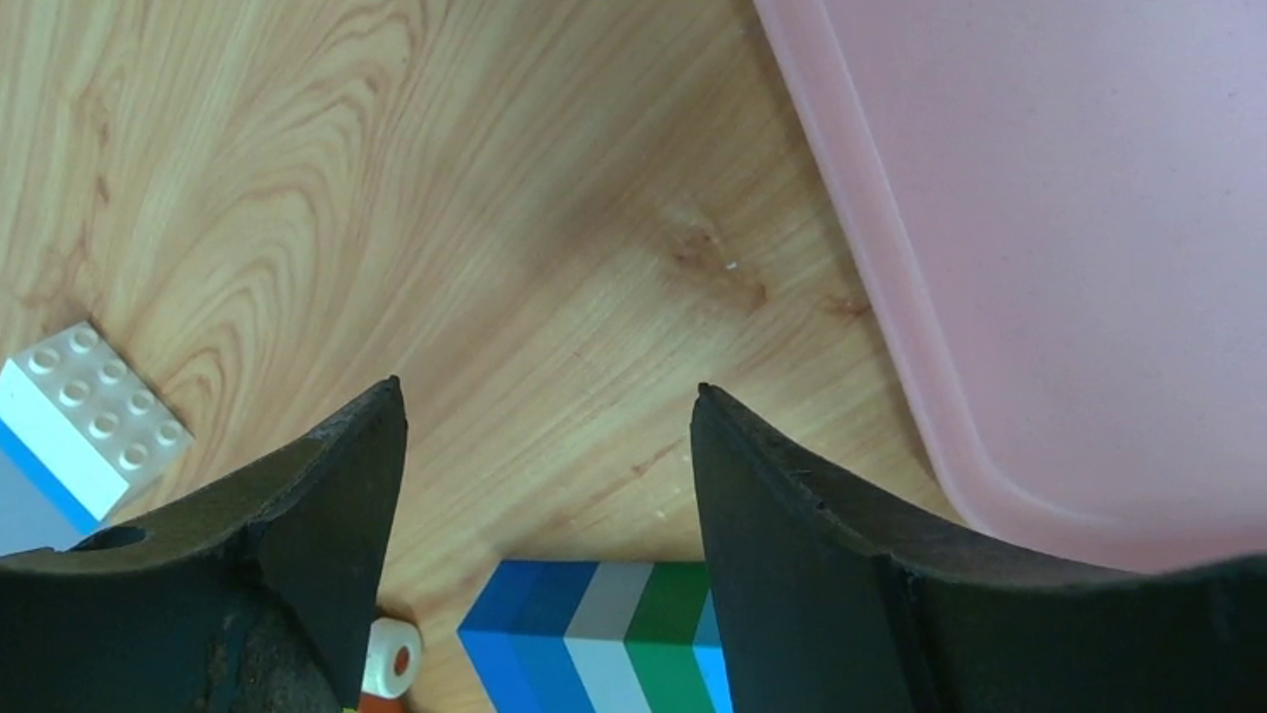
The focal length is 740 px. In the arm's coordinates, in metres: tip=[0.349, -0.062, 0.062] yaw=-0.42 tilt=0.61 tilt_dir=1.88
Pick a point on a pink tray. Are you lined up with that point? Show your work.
Pink tray: at (1018, 36)
Going straight down, the gripper lands at: (631, 302)
Error right in the picture ≈ 0.071 m
Error up in the picture ≈ 0.069 m
Picture right, in the arm's axes = (cos(yaw), sin(yaw)) = (cos(-0.42), sin(-0.42)) = (0.913, -0.408)
Picture up, in the arm's axes = (-sin(yaw), cos(yaw)) = (0.408, 0.913)
Move = error right · picture right + error up · picture up = 0.071 · (0.913, -0.408) + 0.069 · (0.408, 0.913) = (0.093, 0.034) m
New position = tip + move = (0.349, -0.062) + (0.093, 0.034) = (0.442, -0.028) m
Length of the move = √(0.093² + 0.034²) = 0.099 m
Lined up (within 0.02 m)? 0.099 ≥ 0.02, so no
